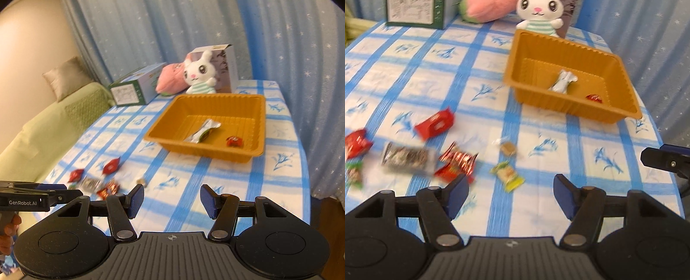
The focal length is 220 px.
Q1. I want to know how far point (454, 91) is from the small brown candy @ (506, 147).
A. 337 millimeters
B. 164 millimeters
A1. B

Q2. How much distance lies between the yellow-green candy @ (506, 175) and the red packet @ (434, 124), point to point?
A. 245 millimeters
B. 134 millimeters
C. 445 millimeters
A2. B

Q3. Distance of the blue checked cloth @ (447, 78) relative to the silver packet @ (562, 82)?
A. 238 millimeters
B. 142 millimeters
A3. A

